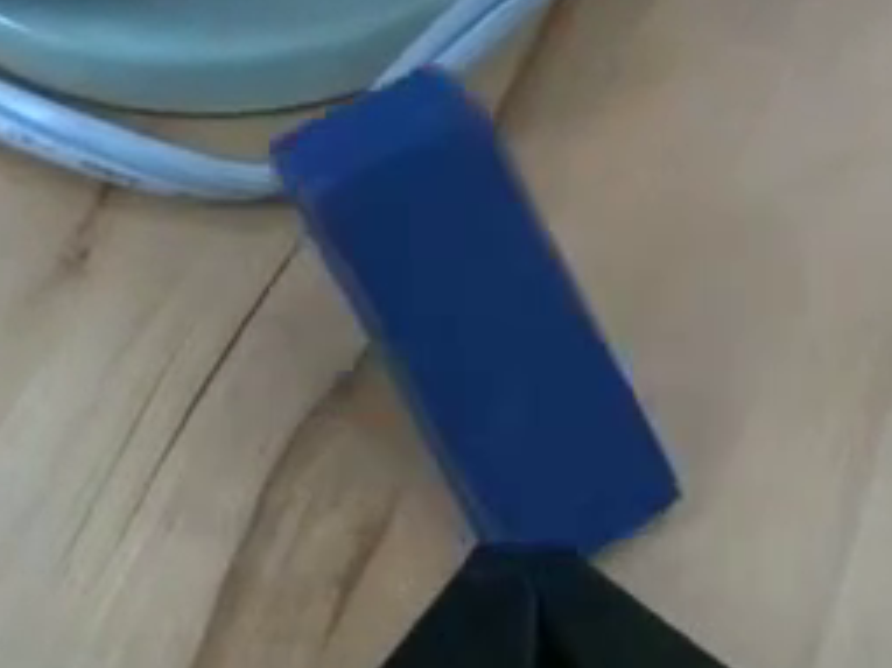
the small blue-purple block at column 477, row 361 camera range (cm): 11.0
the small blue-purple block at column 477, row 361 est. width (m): 0.020
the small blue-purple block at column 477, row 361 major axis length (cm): 5.1
